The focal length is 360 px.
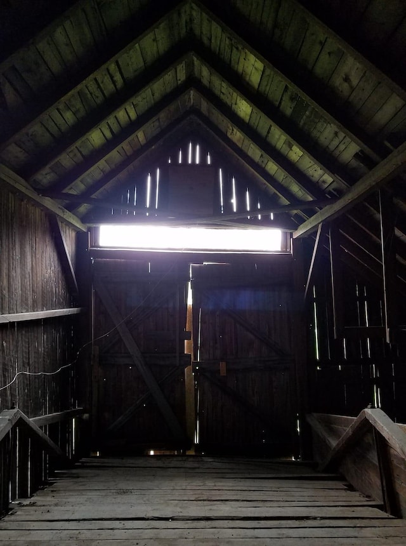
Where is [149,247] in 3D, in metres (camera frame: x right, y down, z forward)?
(-0.94, -0.44, 6.33)

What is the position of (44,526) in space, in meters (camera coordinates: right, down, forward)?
(-1.07, 1.70, 2.45)

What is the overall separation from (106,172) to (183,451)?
473cm

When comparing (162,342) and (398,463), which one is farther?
(162,342)

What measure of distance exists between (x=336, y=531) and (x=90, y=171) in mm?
4579

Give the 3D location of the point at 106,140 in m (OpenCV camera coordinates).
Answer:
(-1.25, -1.70, 4.67)

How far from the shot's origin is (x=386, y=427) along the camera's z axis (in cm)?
296

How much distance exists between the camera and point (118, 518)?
262cm

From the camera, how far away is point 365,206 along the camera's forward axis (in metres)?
4.68

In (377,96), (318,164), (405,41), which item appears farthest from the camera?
(318,164)

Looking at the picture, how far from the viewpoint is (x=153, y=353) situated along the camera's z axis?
20.4 feet

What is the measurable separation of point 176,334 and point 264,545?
13.7 ft

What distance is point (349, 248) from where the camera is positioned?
586cm

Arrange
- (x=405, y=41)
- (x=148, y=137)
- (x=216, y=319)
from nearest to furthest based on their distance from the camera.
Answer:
(x=405, y=41)
(x=148, y=137)
(x=216, y=319)

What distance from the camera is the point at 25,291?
13.5ft

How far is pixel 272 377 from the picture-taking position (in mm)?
6355

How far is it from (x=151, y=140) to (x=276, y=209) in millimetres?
2171

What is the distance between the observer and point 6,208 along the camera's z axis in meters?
3.81

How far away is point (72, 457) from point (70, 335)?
182cm

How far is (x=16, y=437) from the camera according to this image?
3580 millimetres

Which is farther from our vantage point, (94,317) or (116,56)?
(94,317)

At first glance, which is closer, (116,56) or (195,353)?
(116,56)

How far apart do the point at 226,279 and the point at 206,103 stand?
2.84 metres
